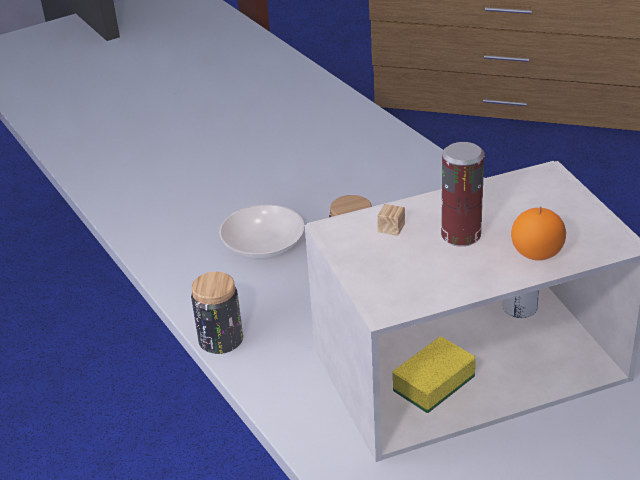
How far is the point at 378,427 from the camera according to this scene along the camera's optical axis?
1.374 meters

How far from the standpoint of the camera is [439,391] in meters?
1.461

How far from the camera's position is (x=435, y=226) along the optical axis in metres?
1.444

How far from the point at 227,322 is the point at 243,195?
43.6cm

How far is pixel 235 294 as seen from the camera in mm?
1564

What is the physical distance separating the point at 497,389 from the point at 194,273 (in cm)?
55.6

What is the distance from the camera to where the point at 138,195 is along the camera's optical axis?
196.9cm

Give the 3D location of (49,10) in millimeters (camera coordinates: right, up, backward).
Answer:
(-730, 620, -2865)

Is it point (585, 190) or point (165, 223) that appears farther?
point (165, 223)

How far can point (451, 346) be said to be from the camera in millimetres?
1515

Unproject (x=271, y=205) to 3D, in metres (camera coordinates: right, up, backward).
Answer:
(-0.085, 0.060, -1.858)

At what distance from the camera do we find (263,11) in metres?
3.228

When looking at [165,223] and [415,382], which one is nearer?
[415,382]

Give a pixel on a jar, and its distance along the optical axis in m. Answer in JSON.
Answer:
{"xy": [216, 312], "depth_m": 1.546}

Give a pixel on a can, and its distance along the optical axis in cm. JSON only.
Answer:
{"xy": [462, 193], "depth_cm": 134.9}

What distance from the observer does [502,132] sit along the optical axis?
324.8 centimetres

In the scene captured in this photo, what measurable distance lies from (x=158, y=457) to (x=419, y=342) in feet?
2.893

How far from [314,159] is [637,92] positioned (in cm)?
146.5

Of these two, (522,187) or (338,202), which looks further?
(338,202)
